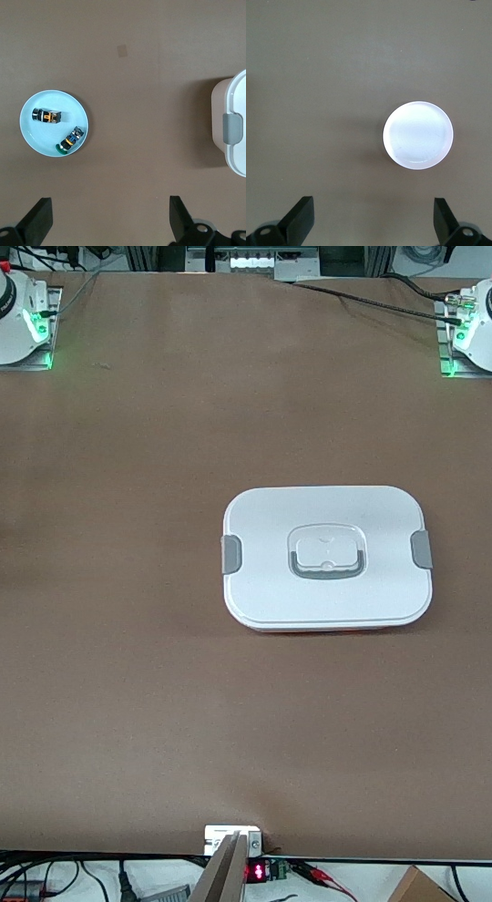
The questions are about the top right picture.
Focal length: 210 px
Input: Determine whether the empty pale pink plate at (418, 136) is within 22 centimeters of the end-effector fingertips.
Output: nope
